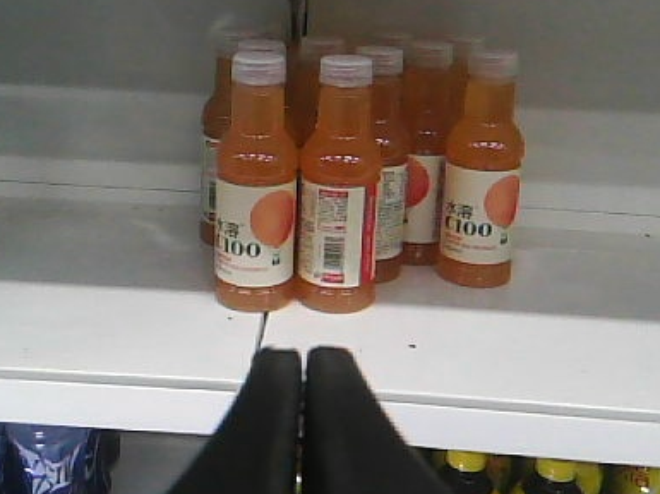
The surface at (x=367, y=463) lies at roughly nine centimetres from the camera.
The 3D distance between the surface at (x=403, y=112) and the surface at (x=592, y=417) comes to thirty centimetres.
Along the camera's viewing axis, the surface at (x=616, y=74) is eighty-three centimetres out.
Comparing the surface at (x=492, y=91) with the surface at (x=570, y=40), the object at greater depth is the surface at (x=570, y=40).
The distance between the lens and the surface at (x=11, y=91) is eighty-five centimetres.
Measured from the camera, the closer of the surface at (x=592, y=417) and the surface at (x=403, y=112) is the surface at (x=592, y=417).
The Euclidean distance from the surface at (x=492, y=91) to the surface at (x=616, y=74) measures twenty-one centimetres.
